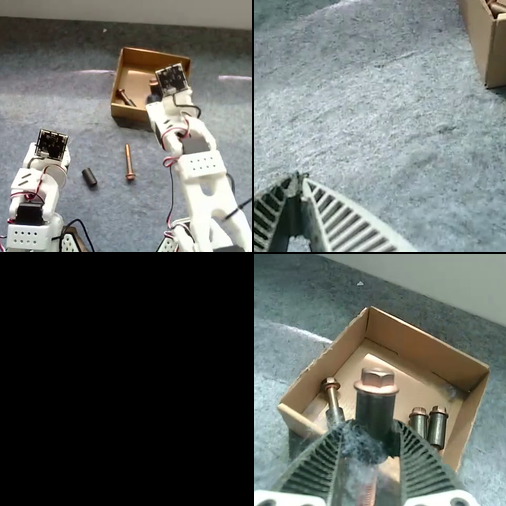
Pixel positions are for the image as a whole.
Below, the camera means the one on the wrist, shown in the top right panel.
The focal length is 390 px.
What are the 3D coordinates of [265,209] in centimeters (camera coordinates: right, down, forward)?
(-3.3, 2.4, 11.0)

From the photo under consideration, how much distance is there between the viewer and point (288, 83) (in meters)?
0.259

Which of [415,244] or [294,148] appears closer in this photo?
[415,244]

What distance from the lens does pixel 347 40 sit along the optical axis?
0.906ft

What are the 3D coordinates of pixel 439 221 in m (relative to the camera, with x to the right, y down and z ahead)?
(0.028, 0.046, 0.193)

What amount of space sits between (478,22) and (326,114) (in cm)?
10.1

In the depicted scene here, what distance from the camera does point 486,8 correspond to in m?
0.203

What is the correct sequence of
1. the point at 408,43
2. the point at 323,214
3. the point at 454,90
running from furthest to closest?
the point at 408,43, the point at 454,90, the point at 323,214

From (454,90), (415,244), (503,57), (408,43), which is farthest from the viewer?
(408,43)

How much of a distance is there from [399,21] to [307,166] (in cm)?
12.8

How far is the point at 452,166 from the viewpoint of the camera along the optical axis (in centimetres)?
20.9

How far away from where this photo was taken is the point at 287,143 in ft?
0.754

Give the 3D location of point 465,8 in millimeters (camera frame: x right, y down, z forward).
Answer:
(53, -74, 256)

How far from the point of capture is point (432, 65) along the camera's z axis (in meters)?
0.252

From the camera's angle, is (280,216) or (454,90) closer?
(280,216)

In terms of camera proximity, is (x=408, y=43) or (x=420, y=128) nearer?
(x=420, y=128)

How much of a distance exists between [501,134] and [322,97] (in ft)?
0.350

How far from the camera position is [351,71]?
0.258m

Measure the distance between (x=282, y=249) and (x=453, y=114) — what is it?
143 millimetres

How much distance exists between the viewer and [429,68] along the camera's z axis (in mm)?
250

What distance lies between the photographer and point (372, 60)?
0.261 m

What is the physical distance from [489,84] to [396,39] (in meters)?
0.072

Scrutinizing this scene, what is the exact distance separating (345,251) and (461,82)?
6.50 inches
